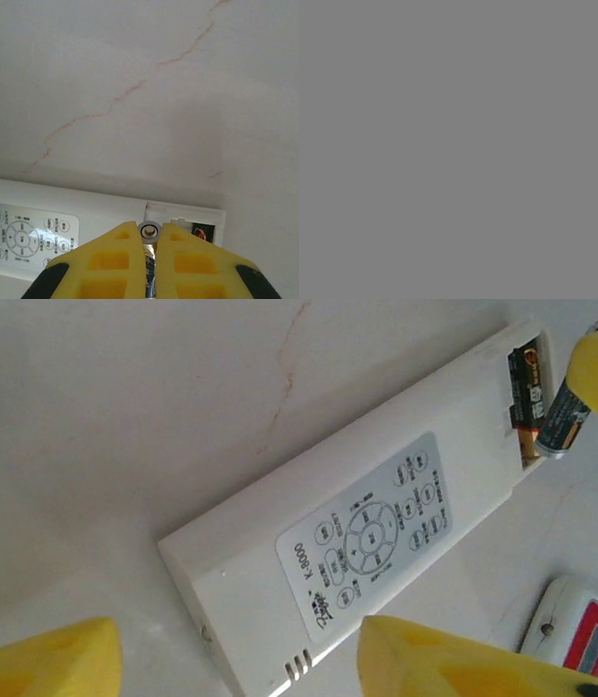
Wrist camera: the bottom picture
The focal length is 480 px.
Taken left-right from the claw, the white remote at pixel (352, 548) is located 30 mm to the right.
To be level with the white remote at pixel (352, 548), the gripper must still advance 35 mm.
